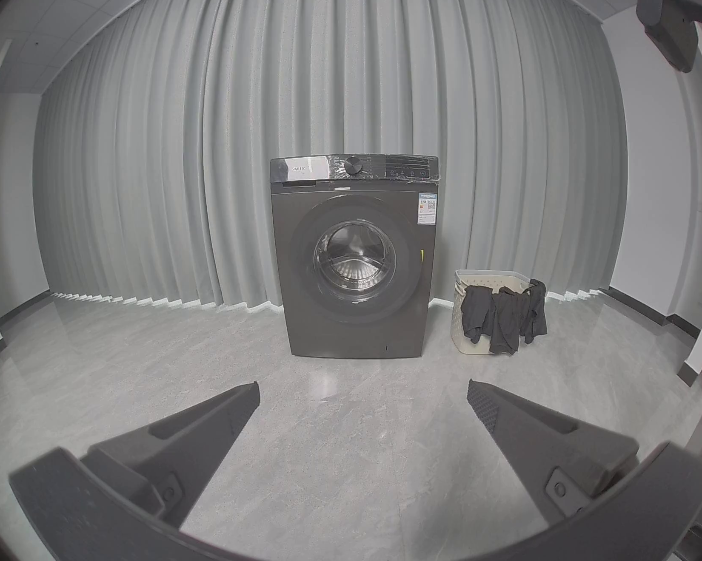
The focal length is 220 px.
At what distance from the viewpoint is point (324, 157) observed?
2.272 feet

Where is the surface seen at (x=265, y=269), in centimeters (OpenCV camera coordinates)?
(-56.7, -7.0, 141.4)

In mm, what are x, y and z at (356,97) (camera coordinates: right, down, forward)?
(25, -1031, 1022)

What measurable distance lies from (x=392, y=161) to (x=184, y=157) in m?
1.340

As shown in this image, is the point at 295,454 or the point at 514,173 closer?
the point at 295,454

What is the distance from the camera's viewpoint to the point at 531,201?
1.207m

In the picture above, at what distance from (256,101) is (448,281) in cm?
167.1

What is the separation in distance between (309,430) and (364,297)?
1.702 ft

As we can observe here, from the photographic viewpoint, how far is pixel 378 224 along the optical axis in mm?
741

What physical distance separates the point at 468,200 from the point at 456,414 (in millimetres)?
1155

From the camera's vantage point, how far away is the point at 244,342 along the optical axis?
1111 mm

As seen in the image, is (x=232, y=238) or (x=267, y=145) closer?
(x=267, y=145)

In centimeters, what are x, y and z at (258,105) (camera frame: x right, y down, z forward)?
(-54.8, -101.6, 101.7)

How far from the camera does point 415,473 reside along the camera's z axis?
49.5 centimetres

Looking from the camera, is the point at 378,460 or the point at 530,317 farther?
the point at 530,317

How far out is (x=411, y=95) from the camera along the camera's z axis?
1.033 metres

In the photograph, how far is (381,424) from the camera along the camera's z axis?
0.670 metres

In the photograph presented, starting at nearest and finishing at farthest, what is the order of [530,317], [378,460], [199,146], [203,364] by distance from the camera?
[378,460]
[530,317]
[203,364]
[199,146]

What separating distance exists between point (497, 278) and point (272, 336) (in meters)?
1.263

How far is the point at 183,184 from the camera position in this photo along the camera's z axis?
116.4cm

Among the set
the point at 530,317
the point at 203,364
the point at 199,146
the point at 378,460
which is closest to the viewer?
the point at 378,460

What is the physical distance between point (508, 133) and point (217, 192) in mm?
1926

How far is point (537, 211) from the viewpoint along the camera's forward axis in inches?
47.26
